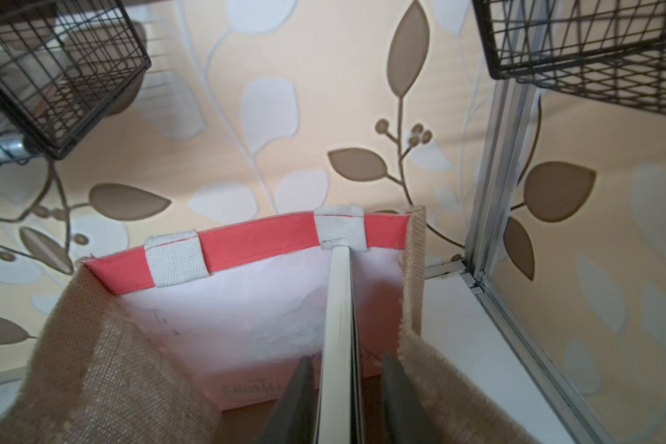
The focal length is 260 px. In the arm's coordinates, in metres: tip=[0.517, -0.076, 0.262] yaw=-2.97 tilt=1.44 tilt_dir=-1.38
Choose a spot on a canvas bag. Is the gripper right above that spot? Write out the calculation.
Canvas bag: at (108, 400)
Where the gripper would land: (350, 397)
Offset right in the image ≈ -0.185 m
Offset up in the image ≈ 0.038 m
Image right, in the arm's axes = (cos(yaw), sin(yaw)) = (cos(-2.97), sin(-2.97)) = (-0.985, -0.171)
Image up, in the arm's axes = (-sin(yaw), cos(yaw)) = (0.171, -0.985)
Move = offset right × image right + offset up × image up = -0.185 × (-0.985, -0.171) + 0.038 × (0.171, -0.985) = (0.189, -0.006) m
New position = tip + move = (0.517, -0.076) + (0.189, -0.006) = (0.706, -0.082) m
Length of the move = √(0.189² + (-0.006)²) = 0.189 m
Lined up (within 0.02 m)? 0.189 ≥ 0.02, so no
